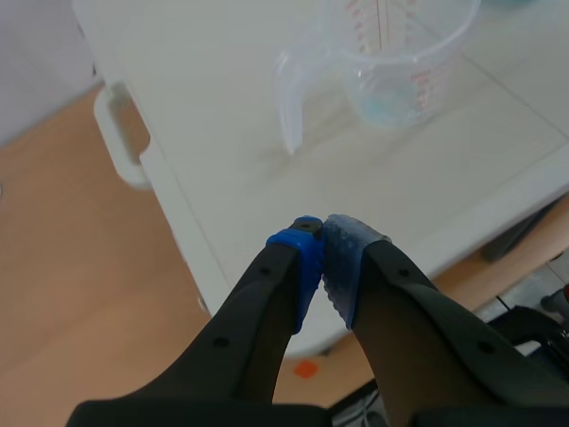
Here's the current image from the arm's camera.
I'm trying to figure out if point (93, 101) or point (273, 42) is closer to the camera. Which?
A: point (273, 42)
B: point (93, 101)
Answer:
A
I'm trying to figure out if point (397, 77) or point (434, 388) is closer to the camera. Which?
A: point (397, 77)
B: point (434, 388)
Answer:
B
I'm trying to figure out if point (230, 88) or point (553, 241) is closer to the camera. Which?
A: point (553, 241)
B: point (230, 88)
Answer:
B
